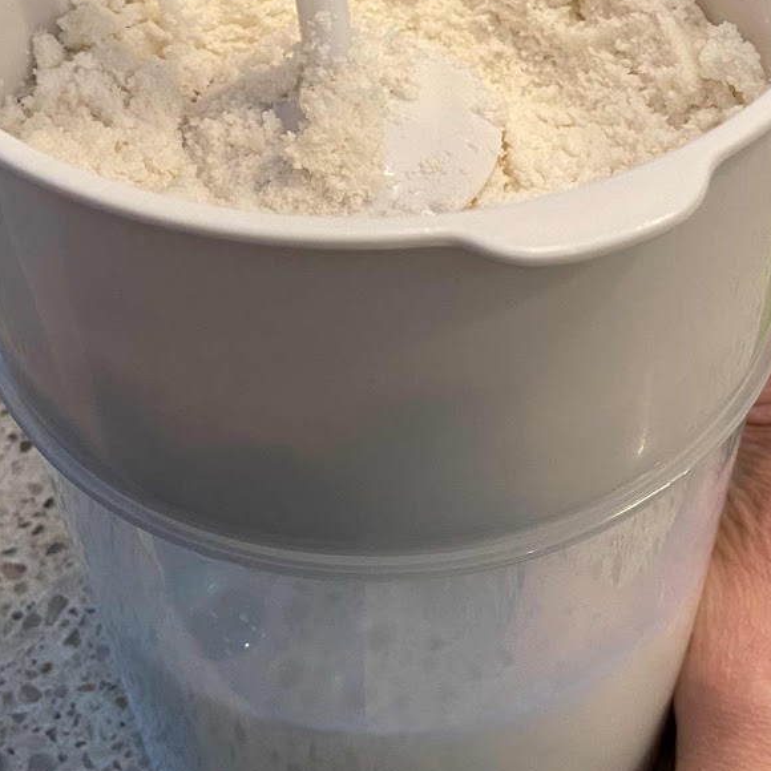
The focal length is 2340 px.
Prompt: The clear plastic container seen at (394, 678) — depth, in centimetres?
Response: Approximately 43.9 cm

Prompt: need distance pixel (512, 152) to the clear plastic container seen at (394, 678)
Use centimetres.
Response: Approximately 10.6 cm

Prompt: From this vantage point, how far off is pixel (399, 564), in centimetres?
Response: Approximately 40.5 cm

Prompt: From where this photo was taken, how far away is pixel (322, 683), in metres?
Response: Approximately 0.442 m

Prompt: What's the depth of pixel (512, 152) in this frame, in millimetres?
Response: Approximately 466 mm

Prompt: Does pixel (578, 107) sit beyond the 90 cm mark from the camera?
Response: No

